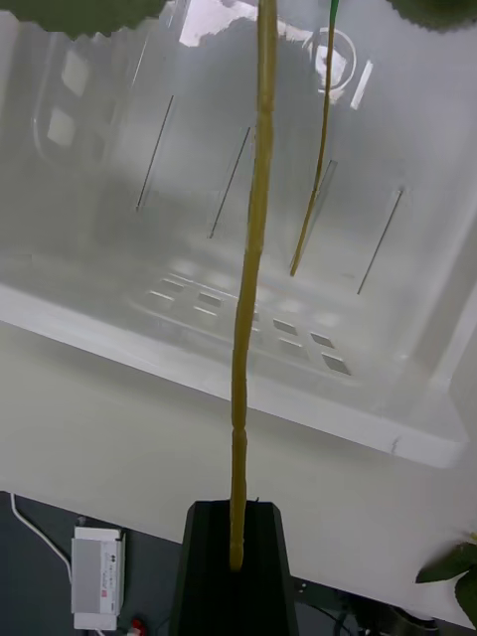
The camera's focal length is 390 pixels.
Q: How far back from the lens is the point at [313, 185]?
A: 10.0in.
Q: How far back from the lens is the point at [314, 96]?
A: 9.6in.
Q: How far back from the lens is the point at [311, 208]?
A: 10.1in.
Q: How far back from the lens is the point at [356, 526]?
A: 12.4in.
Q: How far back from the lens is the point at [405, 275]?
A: 10.4in.
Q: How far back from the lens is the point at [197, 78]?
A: 9.4in.
